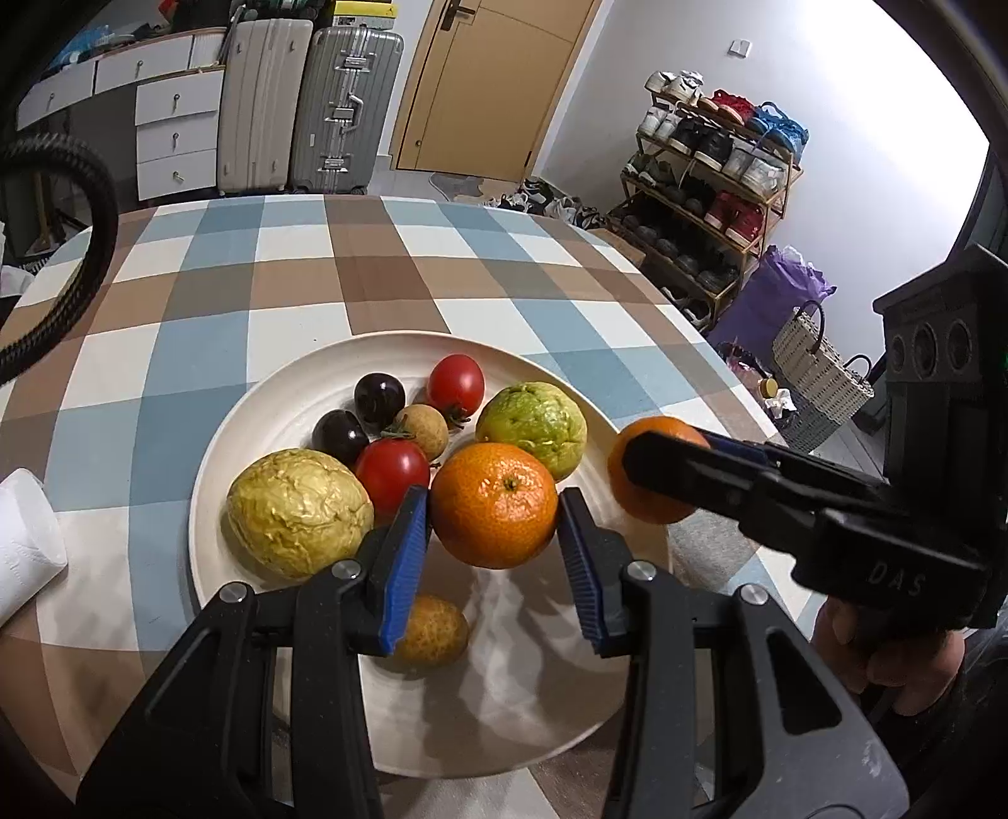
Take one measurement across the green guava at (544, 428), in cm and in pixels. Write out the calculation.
Physical size ≈ 5.2 cm
Opposite edges: (490, 400), (584, 449)
Size in the image = √((584 − 490)² + (449 − 400)²) = 106 px
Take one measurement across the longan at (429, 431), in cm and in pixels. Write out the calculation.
Physical size ≈ 2.9 cm
Opposite edges: (404, 408), (446, 448)
Size in the image = √((446 − 404)² + (448 − 408)²) = 58 px
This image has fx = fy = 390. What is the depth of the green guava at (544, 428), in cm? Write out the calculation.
Distance from the camera = focal length × physical size / size in the image = 390 × 5.2 / 106 = 19.1 cm
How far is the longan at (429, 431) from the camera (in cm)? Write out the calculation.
Distance from the camera = focal length × physical size / size in the image = 390 × 2.9 / 58 = 19.5 cm
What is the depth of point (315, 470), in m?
0.125
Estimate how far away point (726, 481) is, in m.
0.112
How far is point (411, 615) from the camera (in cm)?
12.2
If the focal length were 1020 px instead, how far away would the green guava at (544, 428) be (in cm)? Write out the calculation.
Distance from the camera = focal length × physical size / size in the image = 1020 × 5.2 / 106 = 50.0 cm
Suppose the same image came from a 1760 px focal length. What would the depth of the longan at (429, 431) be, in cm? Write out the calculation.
Distance from the camera = focal length × physical size / size in the image = 1760 × 2.9 / 58 = 88.0 cm
